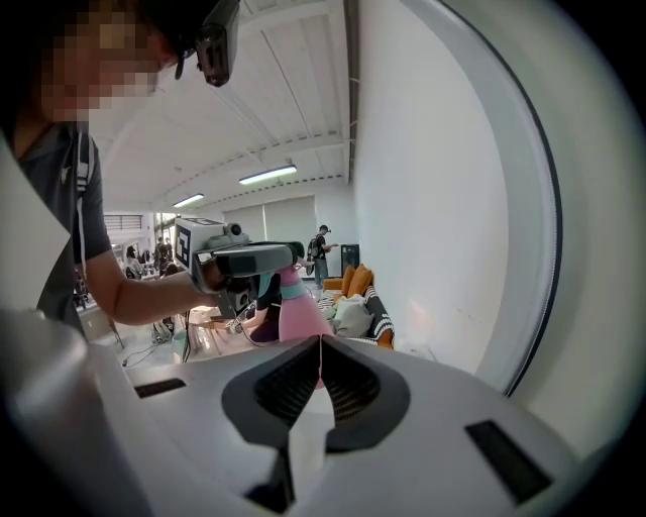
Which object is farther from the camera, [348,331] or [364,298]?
[364,298]

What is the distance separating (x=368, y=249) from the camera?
6.326 feet

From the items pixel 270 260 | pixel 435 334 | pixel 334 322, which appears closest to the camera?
pixel 270 260

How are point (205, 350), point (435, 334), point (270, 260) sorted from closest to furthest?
point (270, 260)
point (435, 334)
point (205, 350)

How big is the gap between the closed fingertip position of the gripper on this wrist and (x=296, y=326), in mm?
94

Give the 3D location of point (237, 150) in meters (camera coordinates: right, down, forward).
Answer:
(-1.456, -1.826, 2.079)

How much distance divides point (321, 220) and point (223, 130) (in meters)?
2.727

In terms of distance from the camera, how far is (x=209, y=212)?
13.447 ft

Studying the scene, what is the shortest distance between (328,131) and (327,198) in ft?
5.829

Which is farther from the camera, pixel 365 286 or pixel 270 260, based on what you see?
pixel 365 286

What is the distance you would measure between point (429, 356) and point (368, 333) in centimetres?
69.1

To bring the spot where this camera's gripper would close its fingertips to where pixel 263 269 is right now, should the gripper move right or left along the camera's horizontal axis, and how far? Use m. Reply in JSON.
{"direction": "left", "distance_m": 0.056}

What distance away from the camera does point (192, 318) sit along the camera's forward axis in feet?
4.500

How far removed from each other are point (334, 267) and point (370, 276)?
220.3 cm

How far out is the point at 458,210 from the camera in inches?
11.23

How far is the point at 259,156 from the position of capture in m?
2.219

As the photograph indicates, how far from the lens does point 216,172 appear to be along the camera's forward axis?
2409 mm

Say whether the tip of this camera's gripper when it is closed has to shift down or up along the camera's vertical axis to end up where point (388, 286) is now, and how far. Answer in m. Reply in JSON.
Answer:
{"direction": "down", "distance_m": 0.146}

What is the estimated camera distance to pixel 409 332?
2.008 feet

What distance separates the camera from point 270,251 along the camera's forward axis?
157 millimetres

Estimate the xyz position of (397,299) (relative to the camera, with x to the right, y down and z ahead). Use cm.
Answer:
(42.8, 23.8, 82.2)

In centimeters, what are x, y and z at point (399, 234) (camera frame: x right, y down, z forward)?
(40.7, -12.7, 76.7)

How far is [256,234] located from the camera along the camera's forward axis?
13.207 ft

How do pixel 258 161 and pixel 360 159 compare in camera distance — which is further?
pixel 258 161

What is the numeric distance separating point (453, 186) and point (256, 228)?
434.5cm

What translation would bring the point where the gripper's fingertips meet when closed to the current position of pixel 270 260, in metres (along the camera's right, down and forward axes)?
(-0.050, -0.051, 0.052)

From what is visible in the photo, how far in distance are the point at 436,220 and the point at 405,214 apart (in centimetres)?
28.0
